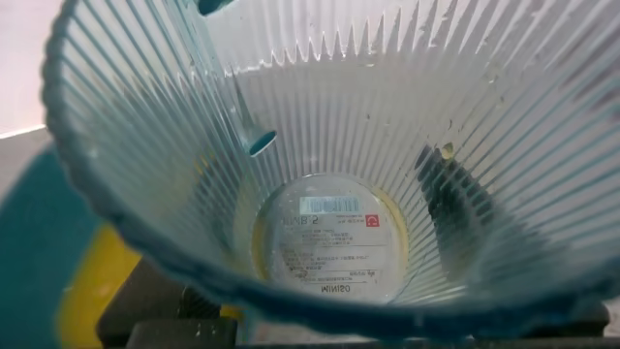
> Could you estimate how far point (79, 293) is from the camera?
Depth: 0.28 m.
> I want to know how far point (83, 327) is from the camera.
It's roughly 0.26 m from the lens.
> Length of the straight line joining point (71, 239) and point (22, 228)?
0.04 m or so.
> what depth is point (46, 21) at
Around 0.28 m.
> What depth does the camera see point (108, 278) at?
That's 0.28 m.
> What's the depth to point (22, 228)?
Looks like 0.24 m.
